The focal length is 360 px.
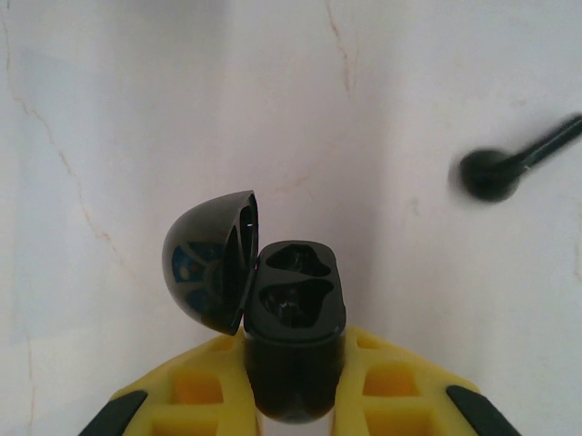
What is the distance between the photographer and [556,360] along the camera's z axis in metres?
0.099

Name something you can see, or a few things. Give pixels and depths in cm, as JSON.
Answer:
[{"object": "glossy black plastic charging case", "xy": [295, 290], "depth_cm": 7.7}]

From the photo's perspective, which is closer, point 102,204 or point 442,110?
point 442,110

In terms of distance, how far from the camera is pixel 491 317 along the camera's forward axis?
0.348ft

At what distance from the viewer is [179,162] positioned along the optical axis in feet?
0.550

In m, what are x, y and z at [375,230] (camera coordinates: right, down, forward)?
(0.029, 0.005, 0.123)

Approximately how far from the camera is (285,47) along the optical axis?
140mm

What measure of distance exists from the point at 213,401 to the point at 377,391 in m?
0.032

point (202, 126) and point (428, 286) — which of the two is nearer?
point (428, 286)

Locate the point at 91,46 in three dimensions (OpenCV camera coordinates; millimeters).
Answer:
(-114, -96, 201)

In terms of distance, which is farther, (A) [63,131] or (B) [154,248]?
(A) [63,131]

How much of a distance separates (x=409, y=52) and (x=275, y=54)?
0.053 meters

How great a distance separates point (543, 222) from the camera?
0.100 metres

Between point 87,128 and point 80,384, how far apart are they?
5.84 inches

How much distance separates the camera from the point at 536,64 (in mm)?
101

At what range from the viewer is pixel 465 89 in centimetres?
11.0

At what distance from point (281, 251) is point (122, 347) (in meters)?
0.141

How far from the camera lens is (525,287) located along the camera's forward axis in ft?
0.335
